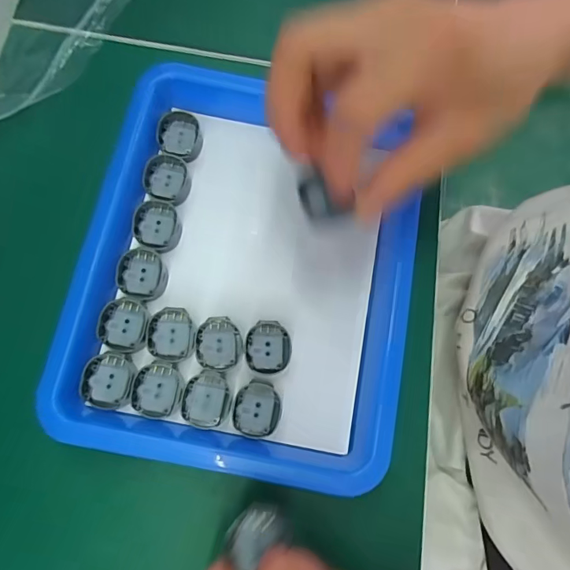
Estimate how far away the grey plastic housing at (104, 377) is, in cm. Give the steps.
Opposite edges: (108, 351), (108, 409)
True size ≈ 3.0 cm
Size in pixels = 409 - 351 = 58 px
Focal length ≈ 440 px
Depth = focal length × true size / size in pixels = 440 × 3.0 / 58 = 22.8 cm
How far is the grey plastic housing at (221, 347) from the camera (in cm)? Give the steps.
Opposite edges: (219, 317), (219, 371)
True size ≈ 2.9 cm
Size in pixels = 371 - 317 = 54 px
Depth = focal length × true size / size in pixels = 440 × 2.9 / 54 = 23.6 cm
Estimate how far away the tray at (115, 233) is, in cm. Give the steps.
Opposite edges: (261, 79), (185, 464)
True size ≈ 21.8 cm
Size in pixels = √((261 - 185)² + (464 - 79)²) = 392 px
Depth = focal length × true size / size in pixels = 440 × 21.8 / 392 = 24.5 cm
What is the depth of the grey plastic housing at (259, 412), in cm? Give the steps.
Opposite edges: (256, 380), (256, 438)
True size ≈ 3.0 cm
Size in pixels = 438 - 380 = 58 px
Depth = focal length × true size / size in pixels = 440 × 3.0 / 58 = 22.8 cm
